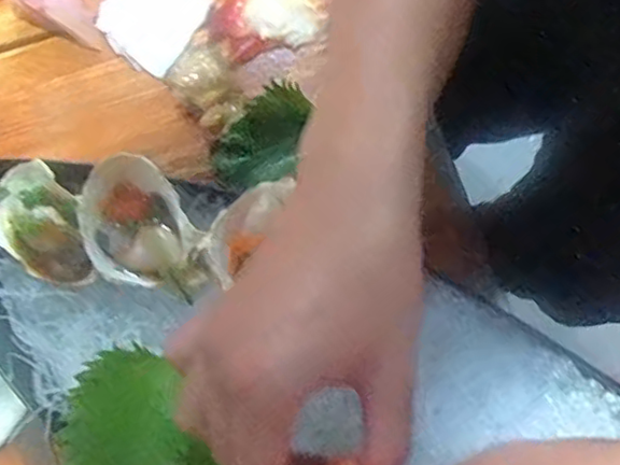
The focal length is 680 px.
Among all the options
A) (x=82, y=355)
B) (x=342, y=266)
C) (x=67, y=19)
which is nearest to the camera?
(x=342, y=266)

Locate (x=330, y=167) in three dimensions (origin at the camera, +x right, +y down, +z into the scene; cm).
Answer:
(0.8, -2.5, 26.1)

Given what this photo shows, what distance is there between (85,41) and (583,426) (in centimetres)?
38.1

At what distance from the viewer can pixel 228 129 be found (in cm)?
43.2

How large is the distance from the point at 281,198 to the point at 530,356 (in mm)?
155

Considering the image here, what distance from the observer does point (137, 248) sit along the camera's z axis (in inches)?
13.70

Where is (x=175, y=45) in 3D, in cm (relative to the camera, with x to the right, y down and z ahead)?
(-8.9, -12.4, 44.8)

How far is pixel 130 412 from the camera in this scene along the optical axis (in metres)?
0.314

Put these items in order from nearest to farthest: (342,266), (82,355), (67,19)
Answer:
(342,266) < (82,355) < (67,19)

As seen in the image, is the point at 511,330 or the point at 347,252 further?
the point at 511,330

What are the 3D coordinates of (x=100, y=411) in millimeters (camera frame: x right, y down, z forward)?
(-99, 85, 317)

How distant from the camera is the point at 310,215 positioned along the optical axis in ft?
0.862

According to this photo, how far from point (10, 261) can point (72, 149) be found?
4.19 inches

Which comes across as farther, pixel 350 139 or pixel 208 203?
pixel 208 203

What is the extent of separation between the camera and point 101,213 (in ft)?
1.134

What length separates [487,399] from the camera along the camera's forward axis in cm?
35.9

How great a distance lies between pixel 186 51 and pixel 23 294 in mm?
192

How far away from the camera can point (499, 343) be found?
14.18 inches

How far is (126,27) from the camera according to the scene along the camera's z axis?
17.76 inches

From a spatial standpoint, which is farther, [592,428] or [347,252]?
[592,428]

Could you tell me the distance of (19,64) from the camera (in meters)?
0.451

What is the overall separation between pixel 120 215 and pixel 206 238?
0.160 feet

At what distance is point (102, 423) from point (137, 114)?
0.212 m
